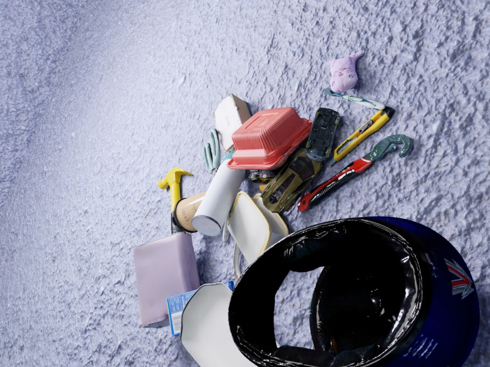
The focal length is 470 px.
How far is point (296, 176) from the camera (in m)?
0.961
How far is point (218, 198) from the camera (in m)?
1.052
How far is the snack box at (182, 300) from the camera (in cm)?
102.7
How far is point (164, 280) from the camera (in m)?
1.080
